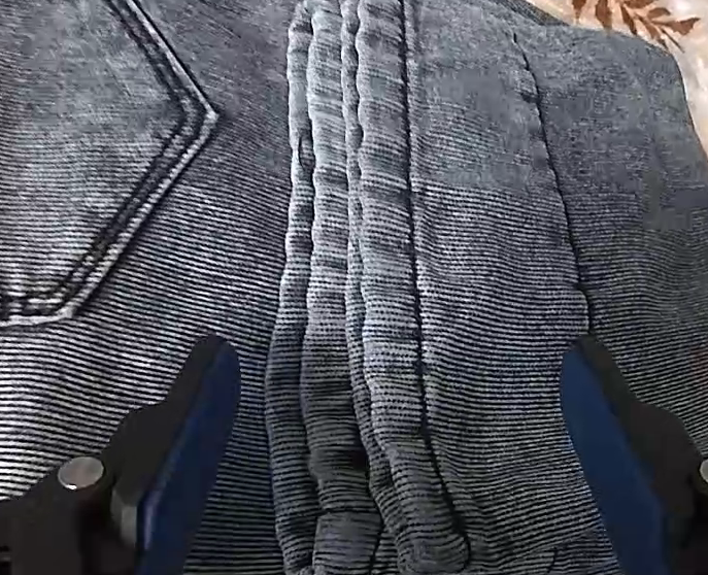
whats closer to the camera pixel <359, 224> or pixel <374, 554>
Answer:
pixel <374, 554>
Which of pixel <458, 78> and pixel <363, 229> is at the front, depth-wise?
Answer:
pixel <363, 229>
How far apart are pixel <359, 224> and pixel <670, 555> in real space, point to point?
Answer:
10.5 centimeters
